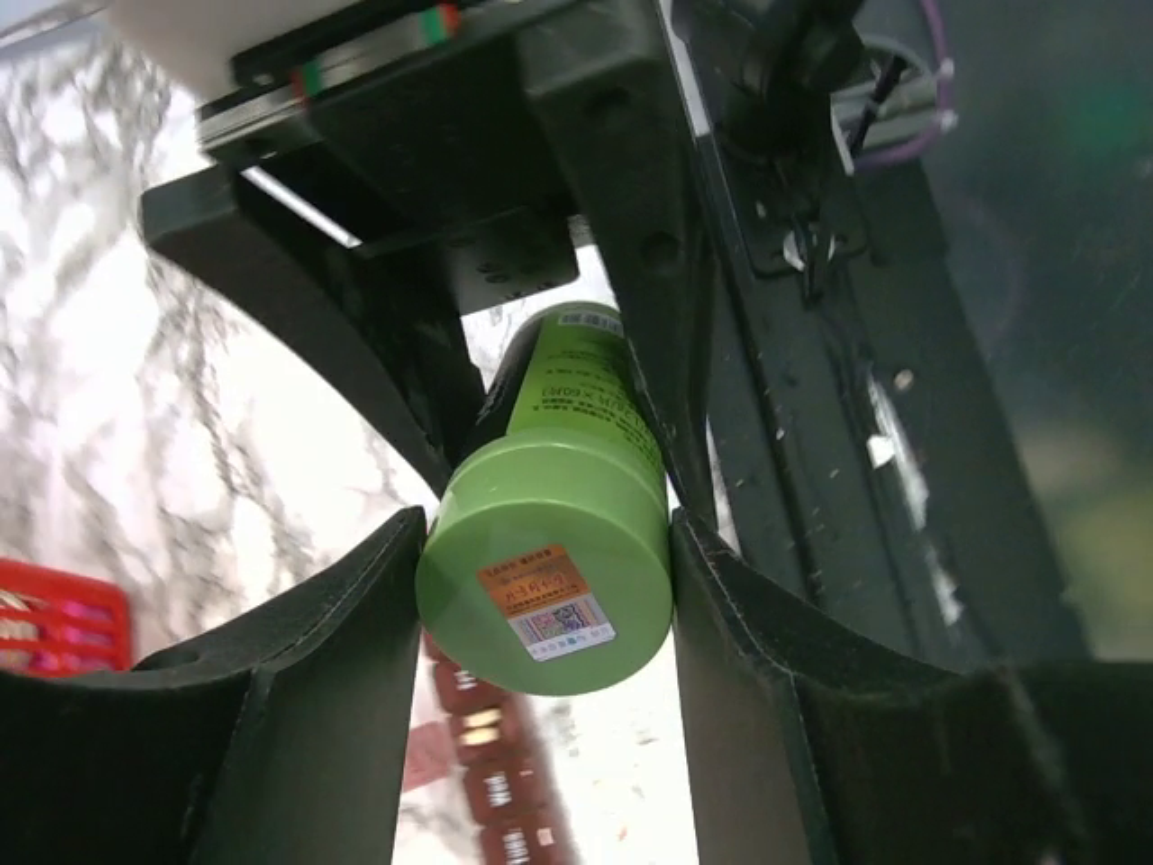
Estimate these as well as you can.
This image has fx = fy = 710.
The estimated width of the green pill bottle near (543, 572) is 4.4 centimeters.
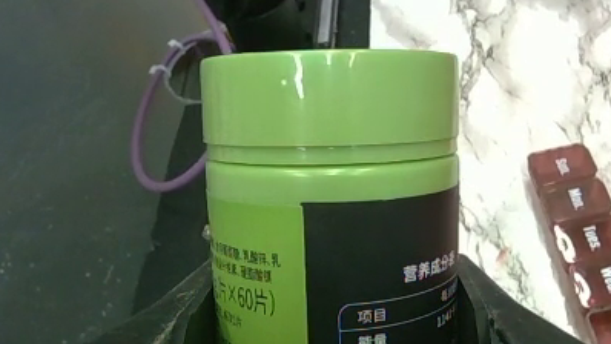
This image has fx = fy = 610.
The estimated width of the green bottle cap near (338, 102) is 1.7 centimeters.
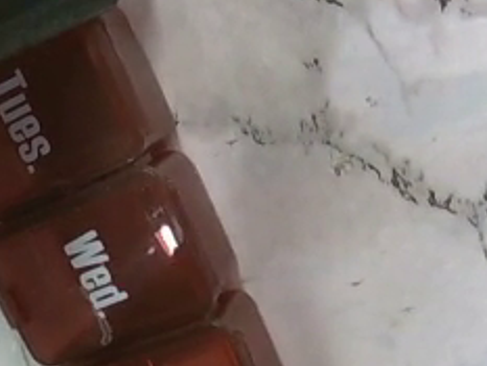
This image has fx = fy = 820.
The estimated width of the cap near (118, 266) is 2.7 centimeters.
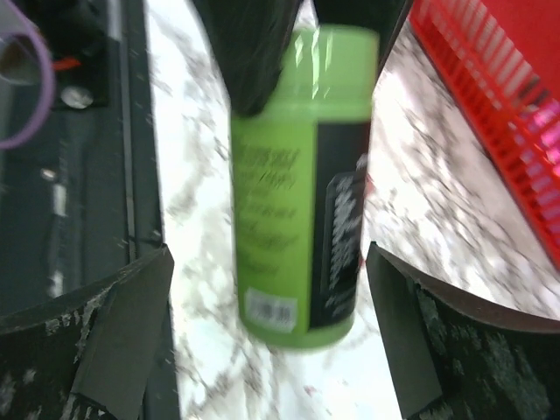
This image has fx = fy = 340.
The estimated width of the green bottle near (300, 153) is 4.3 centimeters.
